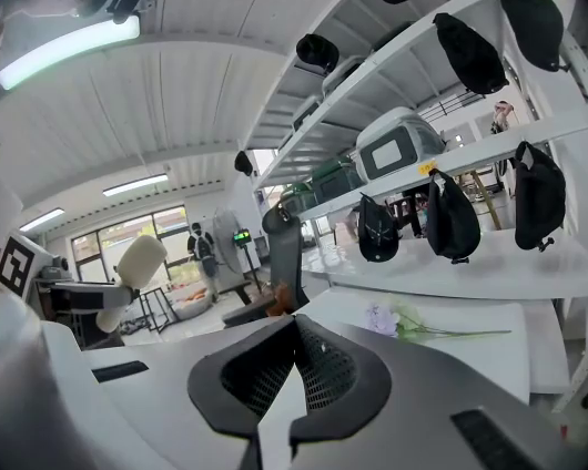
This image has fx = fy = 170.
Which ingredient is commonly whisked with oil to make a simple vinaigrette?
Vinegar.
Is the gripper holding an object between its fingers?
No, there is nothing between the gripper's fingers.
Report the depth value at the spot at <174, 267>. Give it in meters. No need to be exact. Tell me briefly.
Looks like 3.7 metres.
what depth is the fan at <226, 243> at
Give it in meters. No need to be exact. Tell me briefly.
It's roughly 1.7 metres from the lens.
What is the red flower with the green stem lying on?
The flower is pale purple, not red; it lies on a white surface.
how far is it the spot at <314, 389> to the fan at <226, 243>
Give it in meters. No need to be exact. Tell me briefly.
Best guess: 1.8 metres.
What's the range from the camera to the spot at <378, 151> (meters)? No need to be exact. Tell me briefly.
The depth is 0.6 metres.
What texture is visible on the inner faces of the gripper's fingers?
A grid-like mesh texture.
